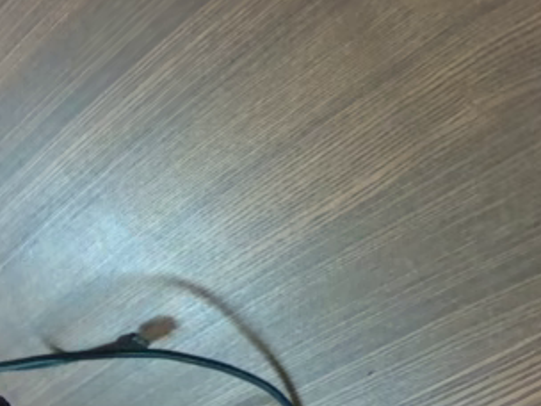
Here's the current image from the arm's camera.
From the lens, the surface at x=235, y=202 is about 37.0 centimeters away.
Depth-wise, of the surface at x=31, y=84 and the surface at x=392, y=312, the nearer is the surface at x=392, y=312.
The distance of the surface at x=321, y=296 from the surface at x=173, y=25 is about 19.2 centimeters.
